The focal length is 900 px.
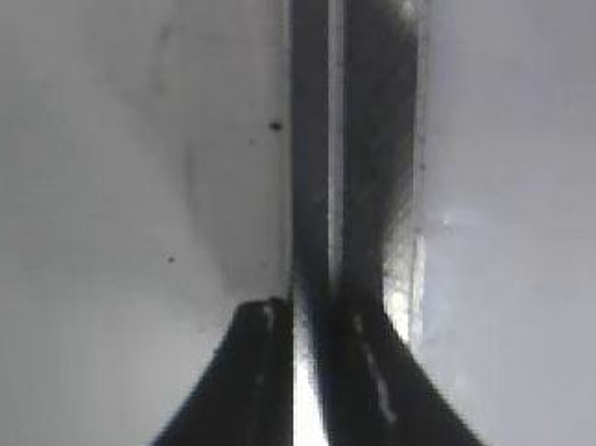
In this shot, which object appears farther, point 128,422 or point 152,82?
point 128,422

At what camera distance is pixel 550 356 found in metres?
0.135

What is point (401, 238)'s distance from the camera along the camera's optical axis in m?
0.124

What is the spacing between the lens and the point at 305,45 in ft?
0.370

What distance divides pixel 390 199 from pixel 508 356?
0.102 ft

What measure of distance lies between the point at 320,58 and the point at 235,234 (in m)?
0.028

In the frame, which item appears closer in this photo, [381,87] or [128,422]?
[381,87]

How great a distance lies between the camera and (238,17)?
4.40 inches

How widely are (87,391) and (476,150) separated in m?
0.073

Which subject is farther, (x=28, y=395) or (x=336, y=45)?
(x=28, y=395)

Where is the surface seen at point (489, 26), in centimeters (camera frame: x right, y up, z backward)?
(2.4, 2.5, -11.3)

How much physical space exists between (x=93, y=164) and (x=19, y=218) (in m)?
0.015

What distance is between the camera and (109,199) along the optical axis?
0.131m

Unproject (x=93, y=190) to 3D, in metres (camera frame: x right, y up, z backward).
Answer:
(-0.029, 0.005, -0.130)

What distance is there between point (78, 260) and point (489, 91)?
0.065 metres

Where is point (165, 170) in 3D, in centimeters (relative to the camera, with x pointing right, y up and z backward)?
(-1.9, 0.7, -12.7)

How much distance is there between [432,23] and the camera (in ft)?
0.368

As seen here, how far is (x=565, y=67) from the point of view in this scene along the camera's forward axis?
4.58 inches

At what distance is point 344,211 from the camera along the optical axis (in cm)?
12.2

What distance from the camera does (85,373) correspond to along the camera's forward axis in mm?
146

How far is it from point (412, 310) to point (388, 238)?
0.012 m
